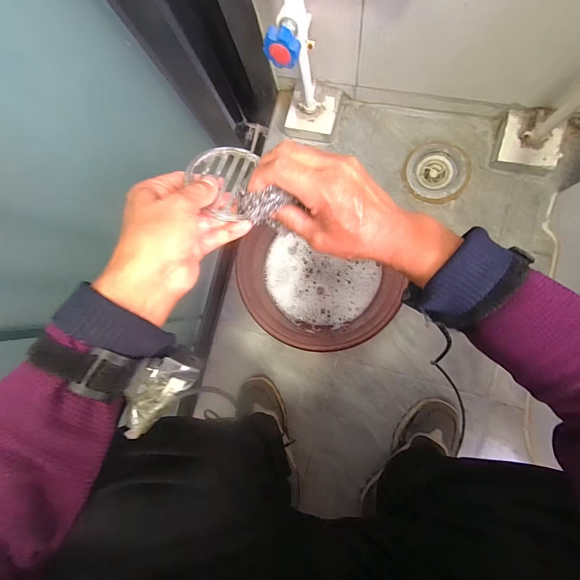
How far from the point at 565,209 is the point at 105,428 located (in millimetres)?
814

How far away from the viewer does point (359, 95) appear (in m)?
0.628

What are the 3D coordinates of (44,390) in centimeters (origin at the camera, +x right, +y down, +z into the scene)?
(-16.3, 6.7, 19.0)

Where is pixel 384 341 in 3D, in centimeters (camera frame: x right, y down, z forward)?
(20.2, 11.1, 61.2)

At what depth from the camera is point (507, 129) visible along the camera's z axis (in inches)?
22.27

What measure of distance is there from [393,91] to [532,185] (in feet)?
1.130

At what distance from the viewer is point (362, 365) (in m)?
0.618

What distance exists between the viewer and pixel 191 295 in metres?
0.565

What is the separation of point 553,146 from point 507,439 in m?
0.576

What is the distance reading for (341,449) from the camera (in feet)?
2.027

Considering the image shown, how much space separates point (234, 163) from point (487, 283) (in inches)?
10.41

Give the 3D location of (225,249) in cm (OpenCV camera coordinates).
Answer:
(-14.0, -8.8, 61.8)

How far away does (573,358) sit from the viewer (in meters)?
0.203

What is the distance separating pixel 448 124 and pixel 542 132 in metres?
0.165

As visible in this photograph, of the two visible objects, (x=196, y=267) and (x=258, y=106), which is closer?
(x=196, y=267)

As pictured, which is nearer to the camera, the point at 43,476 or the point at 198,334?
the point at 43,476

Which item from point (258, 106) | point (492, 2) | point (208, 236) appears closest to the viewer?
point (208, 236)

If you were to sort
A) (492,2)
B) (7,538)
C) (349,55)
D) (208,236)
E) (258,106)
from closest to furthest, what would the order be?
(7,538) → (208,236) → (492,2) → (349,55) → (258,106)

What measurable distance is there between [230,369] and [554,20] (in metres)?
0.801

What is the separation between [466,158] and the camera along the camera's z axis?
0.611 meters

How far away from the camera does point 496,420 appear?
0.574m

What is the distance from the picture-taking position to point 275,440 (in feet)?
1.742

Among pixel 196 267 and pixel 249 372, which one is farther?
pixel 249 372
